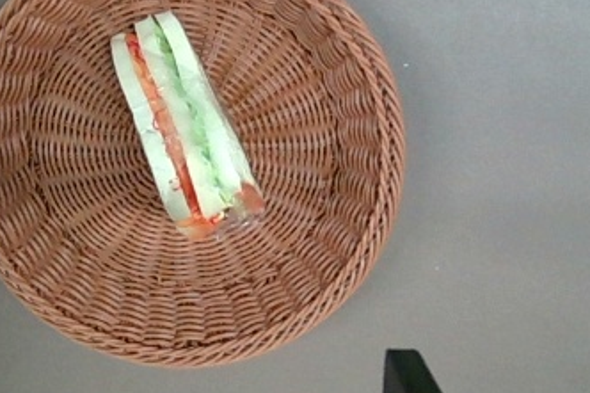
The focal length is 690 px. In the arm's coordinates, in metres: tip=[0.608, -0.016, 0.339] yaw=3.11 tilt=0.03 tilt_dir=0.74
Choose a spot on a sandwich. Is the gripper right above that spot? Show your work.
Sandwich: at (199, 164)
Spot straight below the gripper: (222, 155)
Error right in the picture ≈ -0.012 m
Error up in the picture ≈ -0.003 m
Picture right, in the arm's axes = (cos(yaw), sin(yaw)) = (cos(3.11), sin(3.11)) = (-1.000, 0.032)
Picture up, in the arm's axes = (-sin(yaw), cos(yaw)) = (-0.032, -1.000)
Move = error right × picture right + error up × picture up = -0.012 × (-1.000, 0.032) + (-0.003) × (-0.032, -1.000) = (0.012, 0.003) m
Target = tip + move = (0.608, -0.016) + (0.012, 0.003) = (0.620, -0.013) m
Distance to move = √(0.012² + 0.003²) = 0.012 m
Lined up (within 0.02 m)? 0.012 < 0.02, so yes
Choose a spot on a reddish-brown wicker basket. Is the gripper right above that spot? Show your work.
Reddish-brown wicker basket: at (68, 221)
Spot straight below the gripper: (222, 155)
Error right in the picture ≈ -0.117 m
Error up in the picture ≈ -0.070 m
Picture right, in the arm's axes = (cos(yaw), sin(yaw)) = (cos(3.11), sin(3.11)) = (-1.000, 0.032)
Picture up, in the arm's axes = (-sin(yaw), cos(yaw)) = (-0.032, -1.000)
Move = error right × picture right + error up × picture up = -0.117 × (-1.000, 0.032) + (-0.070) × (-0.032, -1.000) = (0.119, 0.066) m
Target = tip + move = (0.608, -0.016) + (0.119, 0.066) = (0.727, 0.050) m
Distance to move = √(0.119² + 0.066²) = 0.136 m
Lined up (within 0.02 m)? 0.136 ≥ 0.02, so no
